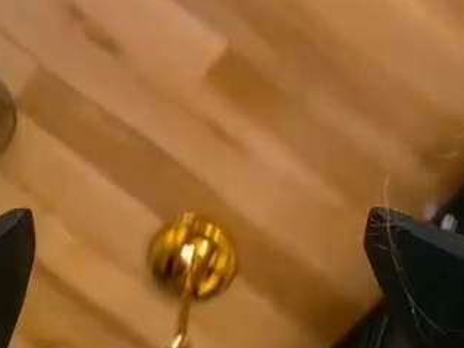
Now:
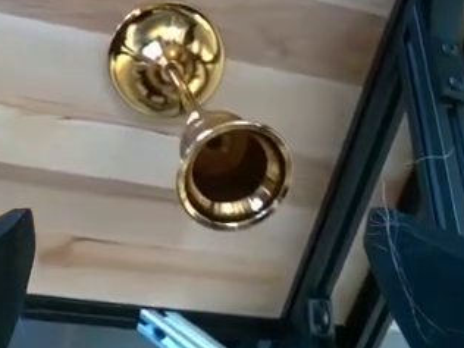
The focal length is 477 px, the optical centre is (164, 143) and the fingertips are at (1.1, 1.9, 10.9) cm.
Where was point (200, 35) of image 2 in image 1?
[222, 256]
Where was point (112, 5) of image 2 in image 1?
[174, 203]
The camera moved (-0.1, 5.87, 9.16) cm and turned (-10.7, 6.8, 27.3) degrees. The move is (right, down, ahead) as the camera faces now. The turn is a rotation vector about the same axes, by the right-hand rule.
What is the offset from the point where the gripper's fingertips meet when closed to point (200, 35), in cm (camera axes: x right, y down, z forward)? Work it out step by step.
In image 1: (222, 256)
Lens distortion: small
With the camera's turn undone = (222, 256) rotated by (10.7, -6.8, -27.3) degrees = (190, 143)
Disparity in y = 143 − 35 = 108 px
Pixels from centre = 143 − 143 = 0 px
Depth = (focal length × move down − pixels from centre × move ahead) / disparity = (477 × 5.87 − 0 × 9.16) / 108 = (2799.99 − 0) / 108 = 2799.99 / 108 = 25.9 cm
Right of the camera = (x − centre x) × depth / focal length = (200 − 164) × 25.9 / 477 = 2.0 cm
Down from the camera = (y − centre y) × depth / focal length = (35 − 143) × 25.9 / 477 = -5.9 cm
Offset = (right, down, depth) − fingertips = (2.0, -5.9, 25.9) − (1.1, 1.9, 10.9) = (0.9, -7.8, 15.0) cm
Between the fingers? no
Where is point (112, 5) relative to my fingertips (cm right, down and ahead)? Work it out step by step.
In image 1: (174, 203)
Lens distortion: small
With the camera's turn undone = (174, 203) rotated by (10.7, -6.8, -27.3) degrees = (125, 119)
Disparity in y = 119 − 5 = 114 px
Pixels from centre = 119 − 143 = -24 px
Depth = (focal length × move down − pixels from centre × move ahead) / disparity = (477 × 5.87 − (-24) × 9.16) / 114 = (2799.99 − (-219.84)) / 114 = 3019.83 / 114 = 26.5 cm
Right of the camera = (x − centre x) × depth / focal length = (112 − 164) × 26.5 / 477 = -2.9 cm
Down from the camera = (y − centre y) × depth / focal length = (5 − 143) × 26.5 / 477 = -7.7 cm
Offset = (right, down, depth) − fingertips = (-2.9, -7.7, 26.5) − (1.1, 1.9, 10.9) = (-4.0, -9.6, 15.6) cm
Between the fingers? no
